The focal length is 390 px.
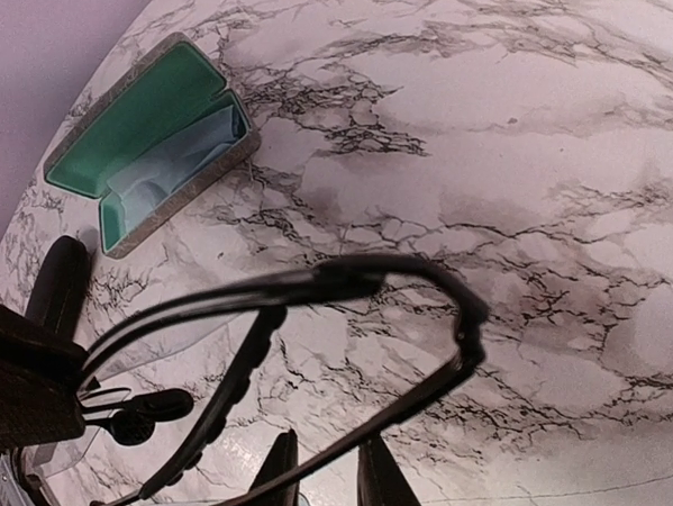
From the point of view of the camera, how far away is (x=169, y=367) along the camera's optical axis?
0.234 meters

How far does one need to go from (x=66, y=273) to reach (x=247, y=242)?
0.593 ft

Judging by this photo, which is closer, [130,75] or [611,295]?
[611,295]

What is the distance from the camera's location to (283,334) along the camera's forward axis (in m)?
0.212

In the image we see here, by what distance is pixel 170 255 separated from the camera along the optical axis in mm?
266

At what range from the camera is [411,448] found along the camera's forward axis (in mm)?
167

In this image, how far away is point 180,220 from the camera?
0.274 m

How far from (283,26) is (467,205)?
0.247 metres

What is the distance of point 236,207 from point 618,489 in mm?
276

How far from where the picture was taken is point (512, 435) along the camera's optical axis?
151 mm

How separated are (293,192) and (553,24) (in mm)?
221

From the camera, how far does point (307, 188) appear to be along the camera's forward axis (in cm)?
23.9

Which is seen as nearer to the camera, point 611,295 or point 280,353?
point 611,295

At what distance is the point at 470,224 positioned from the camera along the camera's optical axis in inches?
7.58

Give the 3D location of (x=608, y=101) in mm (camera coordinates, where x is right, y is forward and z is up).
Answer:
(164, 181, 90)

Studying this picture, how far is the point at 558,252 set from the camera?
0.170m

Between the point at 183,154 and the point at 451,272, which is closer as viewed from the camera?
the point at 451,272

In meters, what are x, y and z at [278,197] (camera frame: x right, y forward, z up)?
(-0.037, 0.245, 0.036)

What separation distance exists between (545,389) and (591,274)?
59 mm

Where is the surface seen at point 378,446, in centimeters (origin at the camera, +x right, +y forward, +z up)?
(1.0, 8.2, -4.5)

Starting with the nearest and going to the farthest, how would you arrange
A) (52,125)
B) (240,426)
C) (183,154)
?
(240,426) → (183,154) → (52,125)

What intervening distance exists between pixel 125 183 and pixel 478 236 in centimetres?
27.9

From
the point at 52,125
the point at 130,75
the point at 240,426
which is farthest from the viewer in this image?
the point at 52,125
